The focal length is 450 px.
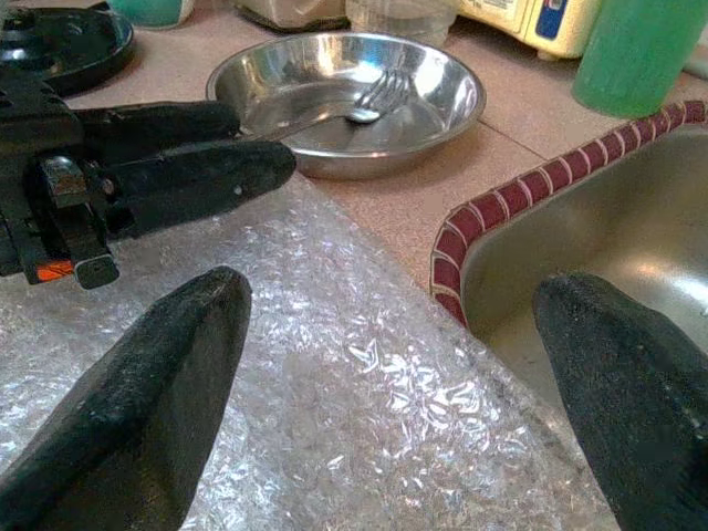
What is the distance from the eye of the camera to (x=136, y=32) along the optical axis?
1.294ft

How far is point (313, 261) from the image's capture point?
179 mm

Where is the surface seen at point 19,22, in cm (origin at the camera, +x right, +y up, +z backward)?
(-24.2, 17.3, -32.4)

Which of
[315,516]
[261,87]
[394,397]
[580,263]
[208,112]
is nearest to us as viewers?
[315,516]

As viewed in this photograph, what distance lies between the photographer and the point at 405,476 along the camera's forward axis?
12.2 centimetres

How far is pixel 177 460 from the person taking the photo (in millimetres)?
65

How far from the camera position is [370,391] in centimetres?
14.0

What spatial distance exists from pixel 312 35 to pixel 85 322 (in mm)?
248

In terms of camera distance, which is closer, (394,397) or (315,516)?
(315,516)

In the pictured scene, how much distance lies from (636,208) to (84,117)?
1.234 ft

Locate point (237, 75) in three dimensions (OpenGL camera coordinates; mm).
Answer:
(-74, 119, -285)

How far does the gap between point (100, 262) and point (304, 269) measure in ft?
0.23

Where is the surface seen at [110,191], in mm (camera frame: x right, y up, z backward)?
(-76, 22, -139)

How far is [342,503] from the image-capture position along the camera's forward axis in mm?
117

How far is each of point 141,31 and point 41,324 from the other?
339 millimetres

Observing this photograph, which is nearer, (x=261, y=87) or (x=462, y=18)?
(x=261, y=87)

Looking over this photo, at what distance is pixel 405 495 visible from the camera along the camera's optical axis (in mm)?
119

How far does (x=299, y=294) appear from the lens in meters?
0.17

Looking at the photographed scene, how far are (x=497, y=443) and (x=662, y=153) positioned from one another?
0.30 m

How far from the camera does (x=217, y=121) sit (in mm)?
205

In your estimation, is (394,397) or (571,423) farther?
(394,397)

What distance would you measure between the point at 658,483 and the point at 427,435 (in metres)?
0.07

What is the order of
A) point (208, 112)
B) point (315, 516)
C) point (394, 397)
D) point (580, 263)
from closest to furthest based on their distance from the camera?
1. point (315, 516)
2. point (394, 397)
3. point (208, 112)
4. point (580, 263)
